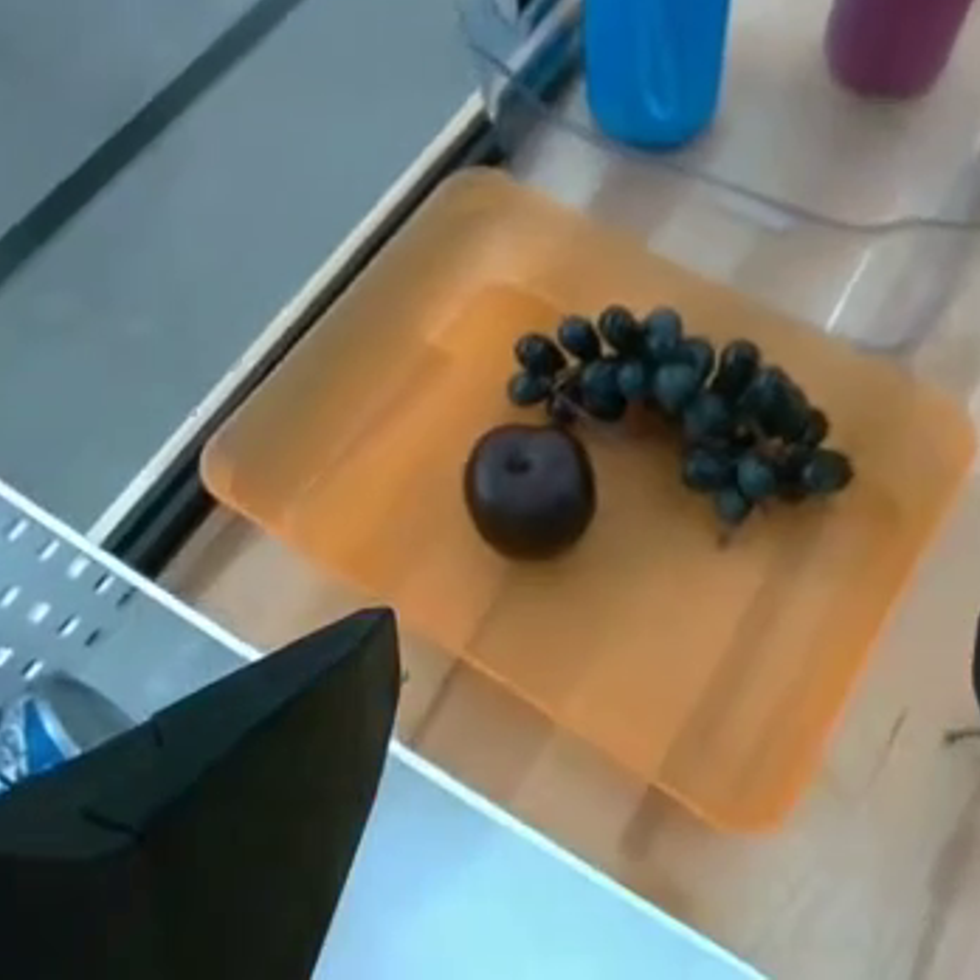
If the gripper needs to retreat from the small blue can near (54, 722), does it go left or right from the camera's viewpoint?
right
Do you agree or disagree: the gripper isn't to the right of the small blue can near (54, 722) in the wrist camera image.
disagree
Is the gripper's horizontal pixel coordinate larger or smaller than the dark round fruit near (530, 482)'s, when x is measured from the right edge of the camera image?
smaller
